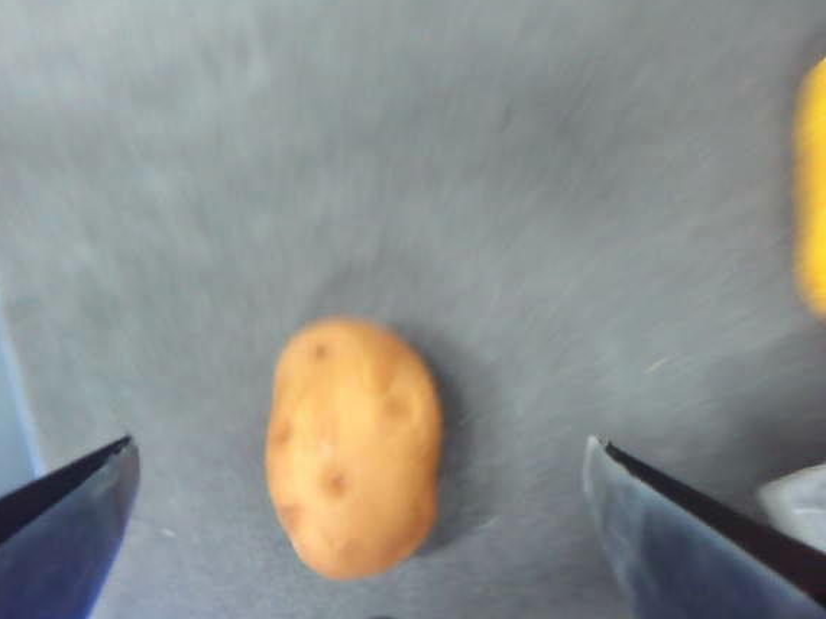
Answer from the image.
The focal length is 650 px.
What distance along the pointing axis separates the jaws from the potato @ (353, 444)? ~6.7cm
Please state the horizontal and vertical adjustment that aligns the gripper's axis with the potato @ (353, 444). left: 0.7cm; down: 3.9cm
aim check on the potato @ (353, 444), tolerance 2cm no
